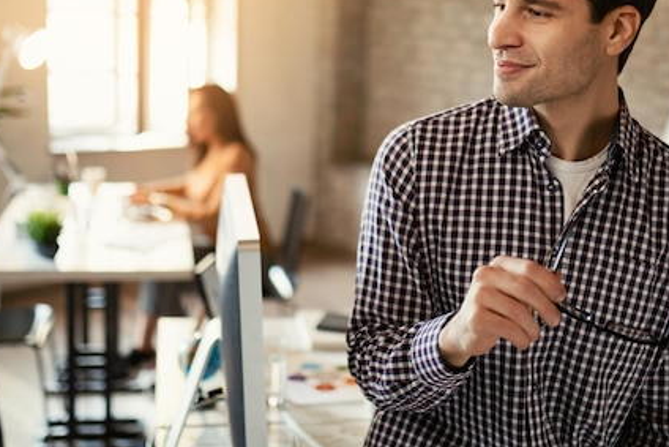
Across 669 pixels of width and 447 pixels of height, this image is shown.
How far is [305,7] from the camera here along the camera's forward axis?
7194 millimetres

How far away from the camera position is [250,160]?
183 inches

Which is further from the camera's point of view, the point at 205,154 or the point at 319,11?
the point at 319,11

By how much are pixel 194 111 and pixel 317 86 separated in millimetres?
2824

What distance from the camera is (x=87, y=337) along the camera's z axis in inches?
175

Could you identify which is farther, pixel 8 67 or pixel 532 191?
pixel 8 67

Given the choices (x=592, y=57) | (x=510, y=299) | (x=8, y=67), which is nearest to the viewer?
(x=510, y=299)

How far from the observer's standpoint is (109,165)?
637 cm

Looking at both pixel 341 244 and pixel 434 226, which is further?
pixel 341 244

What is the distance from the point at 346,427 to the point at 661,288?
855 millimetres

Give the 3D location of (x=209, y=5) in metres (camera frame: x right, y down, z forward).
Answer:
(-0.87, -1.52, 7.01)

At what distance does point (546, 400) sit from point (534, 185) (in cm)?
32

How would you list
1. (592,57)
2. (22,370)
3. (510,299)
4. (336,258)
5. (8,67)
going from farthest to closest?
(336,258) → (8,67) → (22,370) → (592,57) → (510,299)

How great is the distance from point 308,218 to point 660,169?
239 inches

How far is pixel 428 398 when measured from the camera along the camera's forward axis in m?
1.36

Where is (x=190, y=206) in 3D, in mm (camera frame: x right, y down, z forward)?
(-650, -79, 4568)

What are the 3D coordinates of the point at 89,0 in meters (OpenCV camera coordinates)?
(-1.58, -1.43, 6.52)

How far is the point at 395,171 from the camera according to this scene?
1.44m

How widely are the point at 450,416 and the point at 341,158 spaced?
6.04 meters

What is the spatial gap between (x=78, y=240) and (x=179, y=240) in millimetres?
376

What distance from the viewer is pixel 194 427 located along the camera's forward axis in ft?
7.02

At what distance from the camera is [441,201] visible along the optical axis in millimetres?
1439

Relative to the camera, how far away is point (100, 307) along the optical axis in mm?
5477
